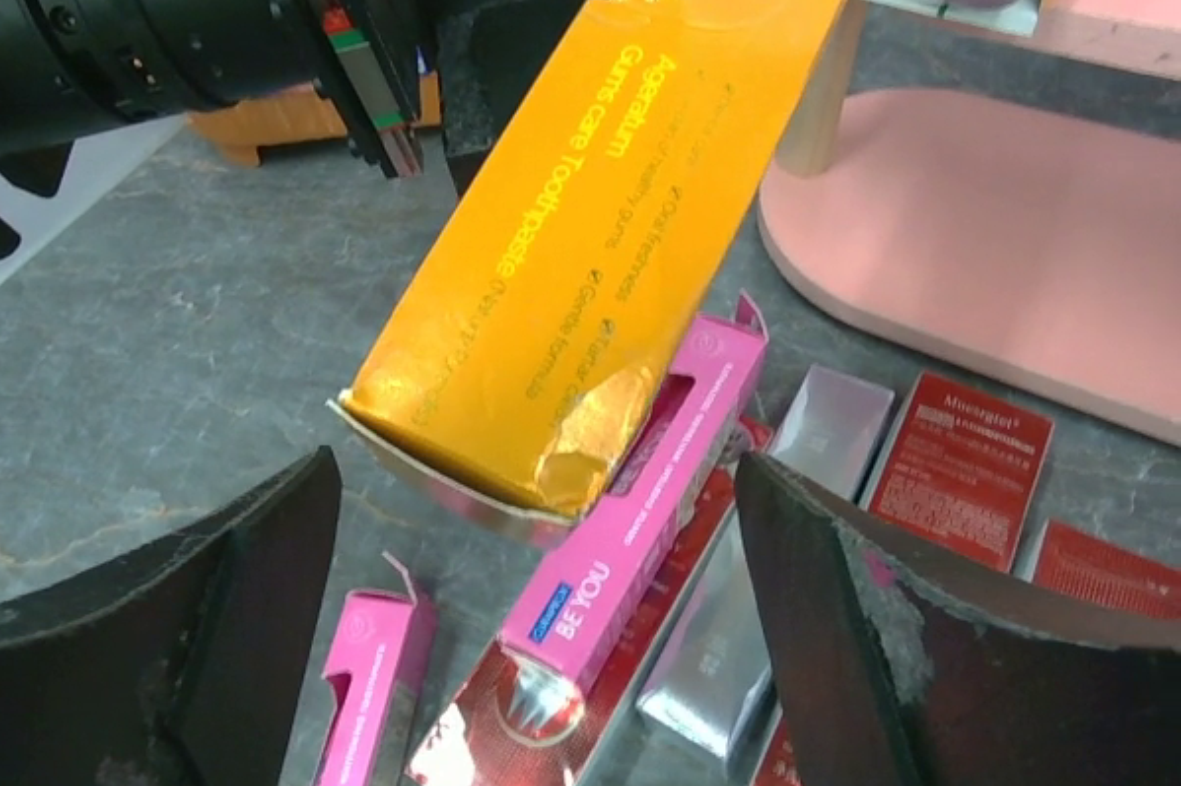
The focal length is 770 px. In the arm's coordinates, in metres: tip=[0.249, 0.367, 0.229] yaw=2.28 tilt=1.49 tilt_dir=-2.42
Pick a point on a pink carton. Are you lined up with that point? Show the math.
Pink carton: at (560, 631)
Spot straight below the gripper: (536, 475)
Gap right in the image ~ -0.011 m (measured in the arm's xy plane; from this camera angle, the point appears right of the landing spot)
Gap up in the image ~ 0.011 m (measured in the arm's xy plane; from this camera angle, the point appears below the landing spot)
Image right, in the arm's axes = (cos(yaw), sin(yaw)) = (cos(2.28), sin(2.28)) = (-0.651, 0.759)
Image up, in the arm's axes = (-sin(yaw), cos(yaw)) = (-0.759, -0.651)
Move = gap right * image right + gap up * image up = -0.011 * (-0.651, 0.759) + 0.011 * (-0.759, -0.651) = (-0.001, -0.016) m
Target = tip + move = (0.249, 0.367) + (-0.001, -0.016) = (0.248, 0.351) m
Distance to move = sqrt((-0.001)**2 + (-0.016)**2) = 0.016 m
Lined up (within 0.02 m)? 0.016 < 0.02, so yes
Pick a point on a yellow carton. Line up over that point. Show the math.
Yellow carton: at (507, 381)
Spot straight below the gripper: (536, 475)
Gap right in the image ~ 0.003 m
Gap up in the image ~ -0.012 m (measured in the arm's xy plane; from this camera angle, the point appears above the landing spot)
Image right, in the arm's axes = (cos(yaw), sin(yaw)) = (cos(2.28), sin(2.28)) = (-0.651, 0.759)
Image up, in the arm's axes = (-sin(yaw), cos(yaw)) = (-0.759, -0.651)
Move = gap right * image right + gap up * image up = 0.003 * (-0.651, 0.759) + (-0.012) * (-0.759, -0.651) = (0.007, 0.010) m
Target = tip + move = (0.249, 0.367) + (0.007, 0.010) = (0.256, 0.377) m
Distance to move = sqrt(0.007**2 + 0.010**2) = 0.012 m
Already lined up (within 0.02 m)? 0.012 < 0.02, so yes
